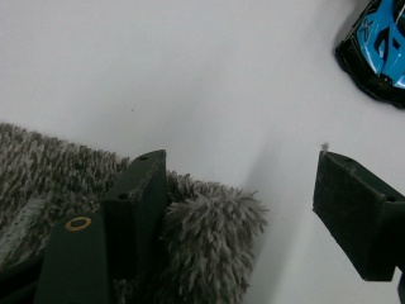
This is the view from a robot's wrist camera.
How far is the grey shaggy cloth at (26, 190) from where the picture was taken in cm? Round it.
Estimated at 11 cm.
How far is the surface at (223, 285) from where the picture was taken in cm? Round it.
Estimated at 6 cm.
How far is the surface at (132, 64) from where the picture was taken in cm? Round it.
Estimated at 16 cm.
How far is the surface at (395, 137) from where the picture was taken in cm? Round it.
Estimated at 16 cm.
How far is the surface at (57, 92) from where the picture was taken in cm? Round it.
Estimated at 14 cm.
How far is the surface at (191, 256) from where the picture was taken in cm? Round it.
Estimated at 7 cm.
